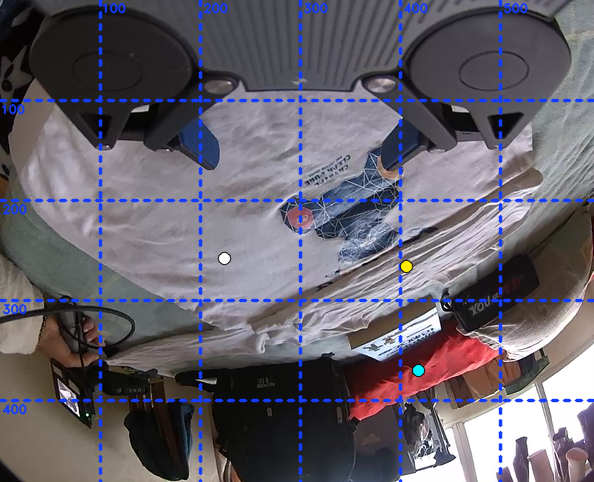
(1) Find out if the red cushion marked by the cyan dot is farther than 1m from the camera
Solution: no
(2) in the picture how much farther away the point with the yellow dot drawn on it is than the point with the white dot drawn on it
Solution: 0.076m
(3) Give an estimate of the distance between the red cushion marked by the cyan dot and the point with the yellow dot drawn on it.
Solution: 0.556m
